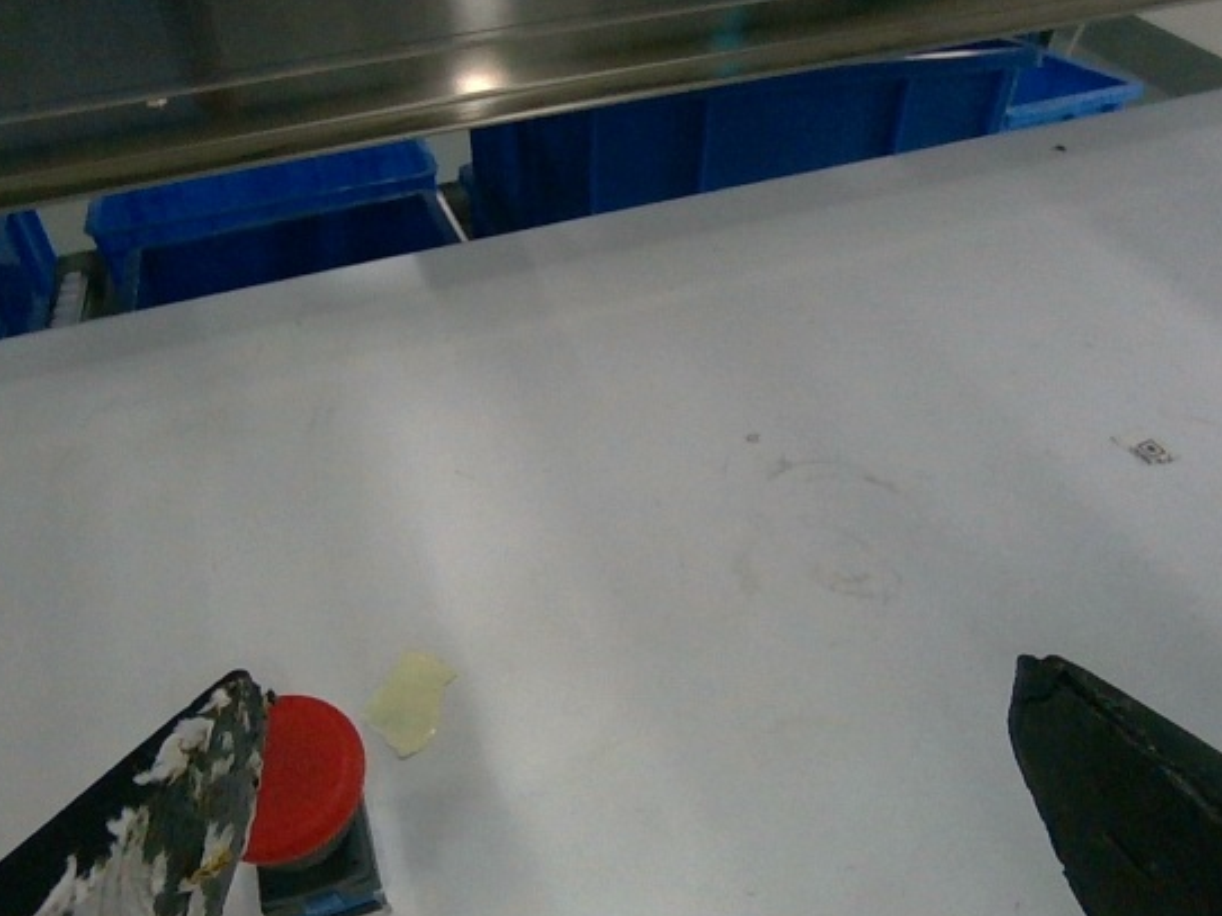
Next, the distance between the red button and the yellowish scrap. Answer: 0.092 metres
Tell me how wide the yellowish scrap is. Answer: 0.023 metres
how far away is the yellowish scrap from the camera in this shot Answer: 0.289 metres
